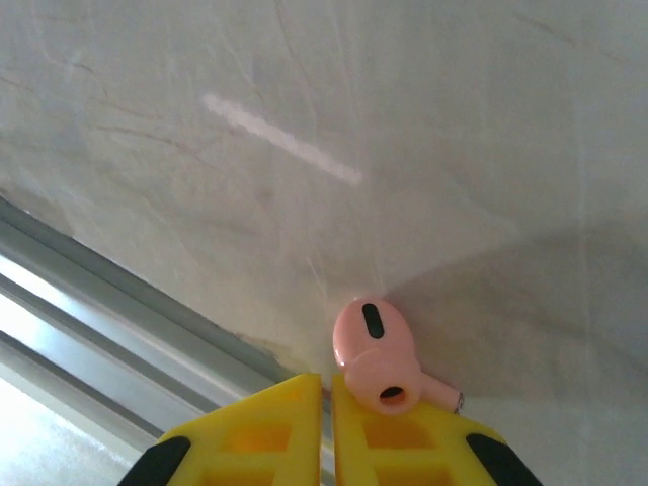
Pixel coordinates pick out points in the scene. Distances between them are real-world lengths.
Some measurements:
How far from the point at <456, 410> is the point at <431, 92>?
Answer: 6.2 cm
How far from the point at <608, 267> is the point at <470, 326>?
Answer: 2.5 cm
How far from the point at <396, 123> is the point at <80, 192>?
Answer: 7.7 cm
Which lies at a shorter distance from the camera: the point at <406, 429> or the point at <80, 192>?
Answer: the point at <406, 429>
The point at <456, 410> vs the point at <431, 92>: is the first one farther from the camera? True or false?
Answer: true
Depth reading at the point at <608, 267>?
Answer: 6.3 cm
Distance of the point at <396, 123> from the lens?
Answer: 6.4 cm
Judge whether the point at <470, 326> lies more than 20 cm away from the camera. True or false?
Answer: false
